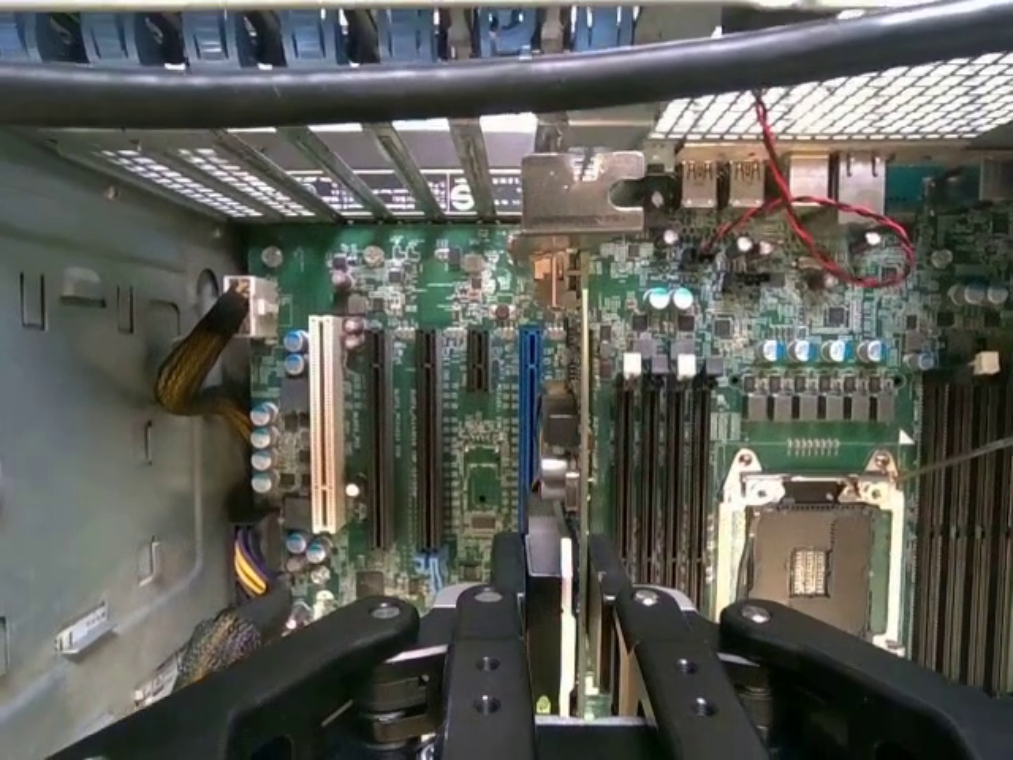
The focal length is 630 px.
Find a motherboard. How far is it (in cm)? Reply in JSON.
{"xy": [765, 420], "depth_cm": 25.2}
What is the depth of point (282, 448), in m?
0.26
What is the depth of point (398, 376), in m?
0.26
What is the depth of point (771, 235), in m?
0.25
